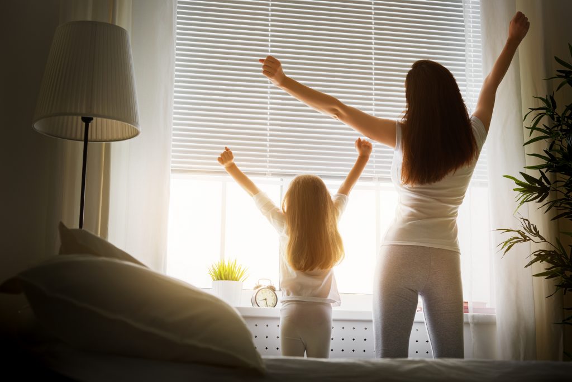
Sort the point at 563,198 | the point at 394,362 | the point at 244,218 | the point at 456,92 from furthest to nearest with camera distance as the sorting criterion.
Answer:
the point at 244,218, the point at 563,198, the point at 456,92, the point at 394,362

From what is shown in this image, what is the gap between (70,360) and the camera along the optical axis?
773mm

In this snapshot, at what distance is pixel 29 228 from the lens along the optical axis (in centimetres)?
235

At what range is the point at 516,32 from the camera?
2223 mm

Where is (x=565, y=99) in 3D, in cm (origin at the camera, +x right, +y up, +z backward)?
(149, 49, -265)

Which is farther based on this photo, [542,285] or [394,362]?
[542,285]

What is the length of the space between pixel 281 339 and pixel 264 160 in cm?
96

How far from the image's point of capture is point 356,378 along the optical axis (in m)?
0.85

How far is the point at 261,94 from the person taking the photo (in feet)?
8.87

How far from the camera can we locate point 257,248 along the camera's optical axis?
277 cm

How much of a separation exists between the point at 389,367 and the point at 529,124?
210 cm

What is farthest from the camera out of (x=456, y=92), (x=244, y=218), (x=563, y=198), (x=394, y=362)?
(x=244, y=218)

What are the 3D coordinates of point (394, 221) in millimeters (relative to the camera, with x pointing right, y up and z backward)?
(422, -118, -1931)

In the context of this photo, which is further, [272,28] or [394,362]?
[272,28]

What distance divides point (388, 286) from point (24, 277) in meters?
1.30

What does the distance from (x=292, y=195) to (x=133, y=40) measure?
1.13 m

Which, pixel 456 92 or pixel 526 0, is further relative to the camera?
pixel 526 0

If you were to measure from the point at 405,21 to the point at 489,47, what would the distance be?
19.4 inches

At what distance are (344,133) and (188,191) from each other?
3.05ft

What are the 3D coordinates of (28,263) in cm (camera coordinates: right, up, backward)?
(-119, -34, -230)

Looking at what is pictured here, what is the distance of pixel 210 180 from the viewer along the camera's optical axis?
270 centimetres

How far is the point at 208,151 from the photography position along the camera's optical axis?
104 inches

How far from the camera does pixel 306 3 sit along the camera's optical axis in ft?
9.29
